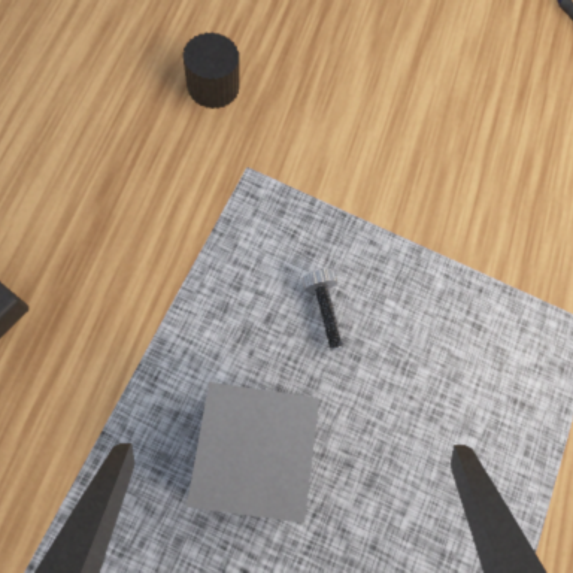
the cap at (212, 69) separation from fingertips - 0.27 meters
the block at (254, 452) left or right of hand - Left
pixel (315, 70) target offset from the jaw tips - 0.01 meters to the right, 0.03 meters up and 0.31 meters forward
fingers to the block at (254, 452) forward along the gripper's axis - 0.10 meters
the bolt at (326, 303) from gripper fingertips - 0.20 meters
